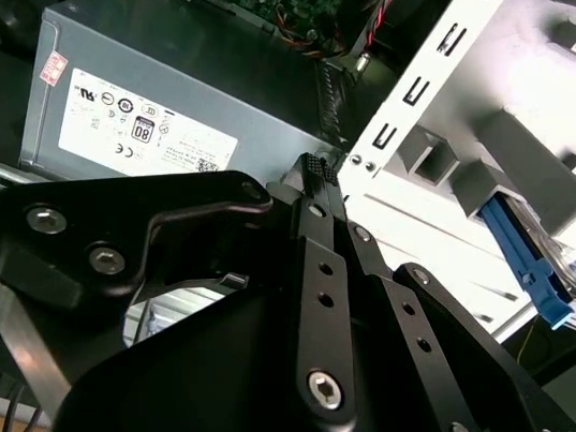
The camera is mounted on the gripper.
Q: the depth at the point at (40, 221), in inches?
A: 2.9 inches, roughly.
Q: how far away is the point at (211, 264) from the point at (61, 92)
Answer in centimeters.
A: About 13.3 centimeters, straight-line.
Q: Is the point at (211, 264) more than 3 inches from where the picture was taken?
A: yep
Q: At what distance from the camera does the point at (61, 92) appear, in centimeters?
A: It's roughly 18.7 centimeters from the lens.
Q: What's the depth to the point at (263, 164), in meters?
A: Looks like 0.205 meters.
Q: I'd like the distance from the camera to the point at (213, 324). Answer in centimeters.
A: It's roughly 7.7 centimeters from the lens.
